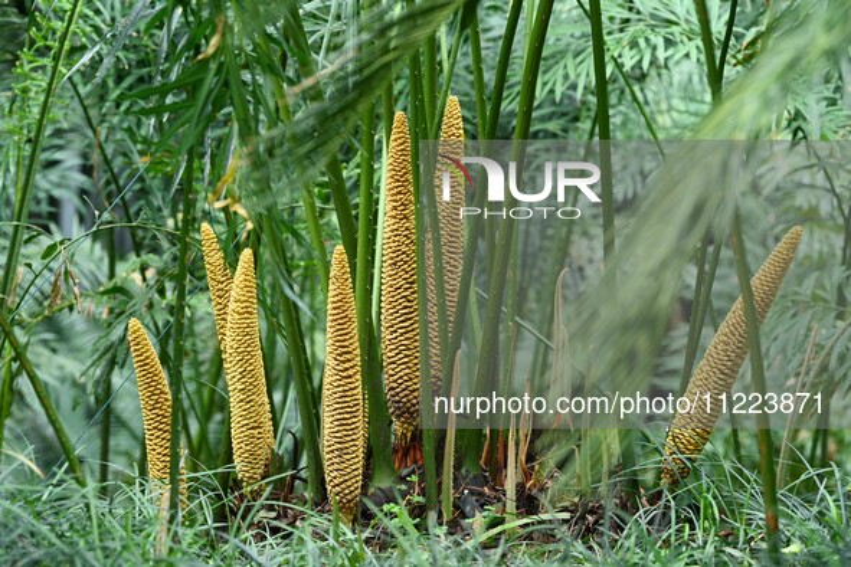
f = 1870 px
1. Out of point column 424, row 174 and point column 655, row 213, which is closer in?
Point column 655, row 213.
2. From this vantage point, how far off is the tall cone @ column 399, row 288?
207 centimeters.
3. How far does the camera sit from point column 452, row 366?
206 centimeters.
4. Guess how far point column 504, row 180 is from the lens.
208 centimeters.
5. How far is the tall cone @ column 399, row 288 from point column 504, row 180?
17 centimeters.
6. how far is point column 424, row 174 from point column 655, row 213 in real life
60 centimeters.
